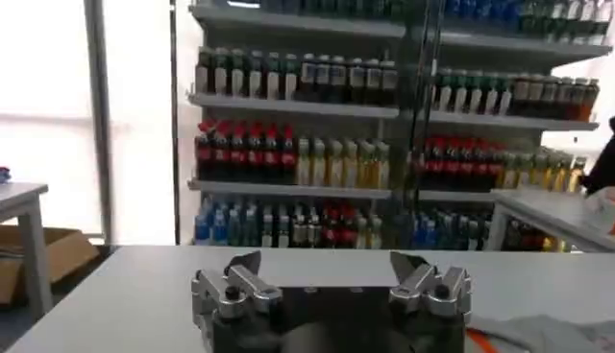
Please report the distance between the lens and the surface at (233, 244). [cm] 142.4cm
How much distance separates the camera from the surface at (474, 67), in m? 1.691m
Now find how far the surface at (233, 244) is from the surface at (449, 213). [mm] 1074mm
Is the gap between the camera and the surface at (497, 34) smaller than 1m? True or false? false
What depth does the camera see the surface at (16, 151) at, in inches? 74.4in
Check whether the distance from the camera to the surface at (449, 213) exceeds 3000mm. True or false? false
